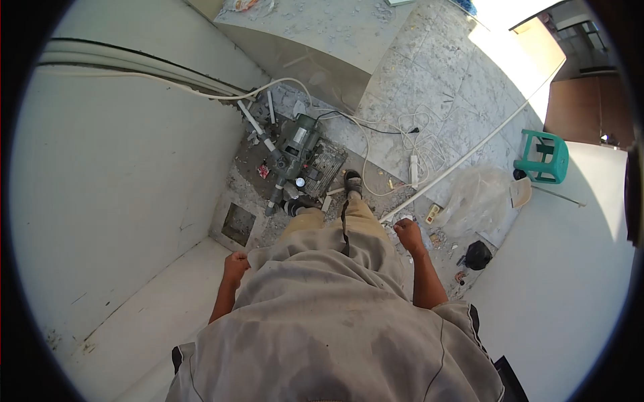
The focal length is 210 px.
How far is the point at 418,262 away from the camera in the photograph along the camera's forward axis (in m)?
0.504

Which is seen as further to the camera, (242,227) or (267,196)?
(242,227)

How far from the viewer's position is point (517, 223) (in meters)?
1.236

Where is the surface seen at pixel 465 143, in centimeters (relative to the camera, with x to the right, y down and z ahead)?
(97.9, -35.2, 117.9)

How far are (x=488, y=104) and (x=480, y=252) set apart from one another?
1.149m

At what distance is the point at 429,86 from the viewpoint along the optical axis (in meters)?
1.127

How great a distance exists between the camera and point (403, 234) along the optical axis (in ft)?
1.917

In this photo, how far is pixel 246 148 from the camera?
131.5cm

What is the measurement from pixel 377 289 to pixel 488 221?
1392 millimetres

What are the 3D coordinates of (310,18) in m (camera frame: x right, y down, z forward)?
(-0.045, -0.511, 0.440)

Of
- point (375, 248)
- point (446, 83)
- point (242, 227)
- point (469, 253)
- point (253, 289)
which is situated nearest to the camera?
point (253, 289)

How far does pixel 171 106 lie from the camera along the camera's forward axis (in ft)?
2.088

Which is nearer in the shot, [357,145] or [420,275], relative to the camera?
[420,275]

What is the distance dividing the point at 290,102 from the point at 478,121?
1350 mm

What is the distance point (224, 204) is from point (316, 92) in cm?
104.2

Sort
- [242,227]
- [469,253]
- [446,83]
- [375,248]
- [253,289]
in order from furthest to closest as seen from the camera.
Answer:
[242,227], [469,253], [446,83], [375,248], [253,289]

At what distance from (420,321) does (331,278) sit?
5.78 inches

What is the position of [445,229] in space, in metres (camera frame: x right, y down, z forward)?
(0.838, 0.247, 1.257)

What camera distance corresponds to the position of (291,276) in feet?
1.012

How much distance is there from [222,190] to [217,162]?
0.316 m

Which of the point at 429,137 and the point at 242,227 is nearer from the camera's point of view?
the point at 429,137

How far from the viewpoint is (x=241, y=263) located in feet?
1.823

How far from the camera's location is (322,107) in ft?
3.982
